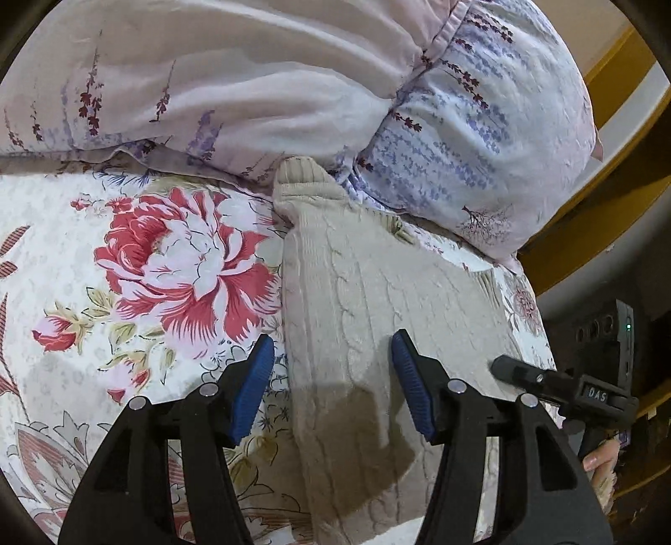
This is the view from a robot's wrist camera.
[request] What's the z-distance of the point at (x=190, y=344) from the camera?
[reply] Approx. 11.5 cm
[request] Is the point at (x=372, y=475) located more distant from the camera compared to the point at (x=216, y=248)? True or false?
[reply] False
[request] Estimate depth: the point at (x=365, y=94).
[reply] Approx. 17.1 cm
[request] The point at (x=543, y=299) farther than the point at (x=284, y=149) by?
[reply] Approx. 110.0 cm
